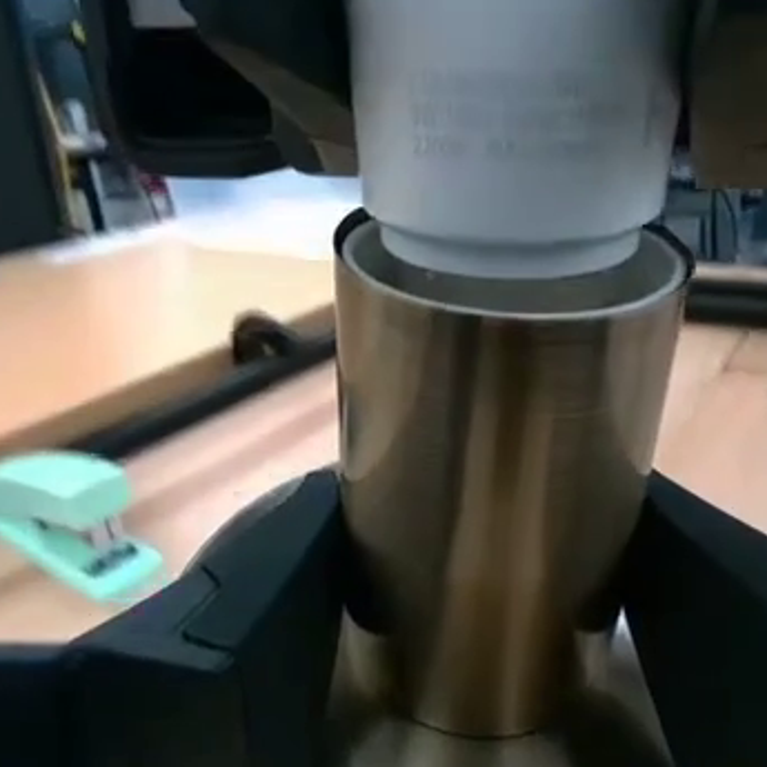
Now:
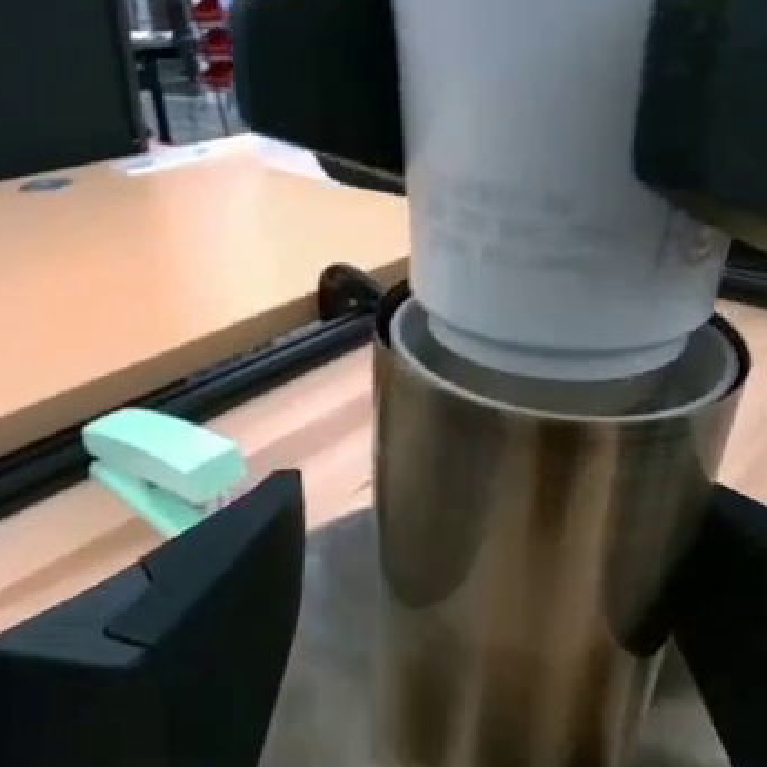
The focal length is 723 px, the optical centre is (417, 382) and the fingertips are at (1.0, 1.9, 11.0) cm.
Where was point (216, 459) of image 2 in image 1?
[100, 485]
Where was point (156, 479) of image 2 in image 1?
[48, 515]
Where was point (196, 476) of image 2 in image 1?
[79, 502]
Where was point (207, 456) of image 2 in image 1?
[90, 483]
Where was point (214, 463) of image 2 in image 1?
[98, 489]
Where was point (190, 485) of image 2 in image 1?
[74, 513]
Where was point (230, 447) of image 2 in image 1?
[116, 475]
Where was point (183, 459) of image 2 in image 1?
[68, 488]
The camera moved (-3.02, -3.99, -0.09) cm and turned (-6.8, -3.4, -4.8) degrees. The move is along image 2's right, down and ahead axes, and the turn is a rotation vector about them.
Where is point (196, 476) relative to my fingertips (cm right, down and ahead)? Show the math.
Match in image 1: (79, 502)
Lens distortion: small
Corrected for the turn = (79, 502) rotated by (6.8, 3.4, 4.8) degrees = (128, 387)
Parallax in y = 387 - 476 = -89 px
Pixels from centre = 387 - 382 = 5 px
Depth = (focal length * move down - pixels from centre * move ahead) / parallax = (723 * (-3.99) - 5 * (-0.09)) / (-89) = (-2884.77 - (-0.45)) / (-89) = -2884.32 / (-89) = 32.4 cm
Right of the camera = (x - centre x) * depth / focal length = (196 - 417) * 32.4 / 723 = -9.9 cm
Down from the camera = (y - centre y) * depth / focal length = (476 - 382) * 32.4 / 723 = 4.2 cm
From the fingertips = (right, down, depth) - fingertips = (-9.9, 4.2, 32.4) - (1.0, 1.9, 11.0) = (-10.9, 2.3, 21.4) cm
Would closing now pinch that exact spot? no
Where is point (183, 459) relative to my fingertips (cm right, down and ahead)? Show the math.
Match in image 1: (68, 488)
Lens distortion: small
Corrected for the turn = (68, 488) rotated by (6.8, 3.4, 4.8) degrees = (118, 373)
Parallax in y = 373 - 459 = -86 px
Pixels from centre = 373 - 382 = -9 px
Depth = (focal length * move down - pixels from centre * move ahead) / parallax = (723 * (-3.99) - (-9) * (-0.09)) / (-86) = (-2884.77 - 0.81) / (-86) = -2885.58 / (-86) = 33.6 cm
Right of the camera = (x - centre x) * depth / focal length = (183 - 417) * 33.6 / 723 = -10.9 cm
Down from the camera = (y - centre y) * depth / focal length = (459 - 382) * 33.6 / 723 = 3.6 cm
From the fingertips = (right, down, depth) - fingertips = (-10.9, 3.6, 33.6) - (1.0, 1.9, 11.0) = (-11.9, 1.7, 22.6) cm
Would closing now pinch that exact spot? no
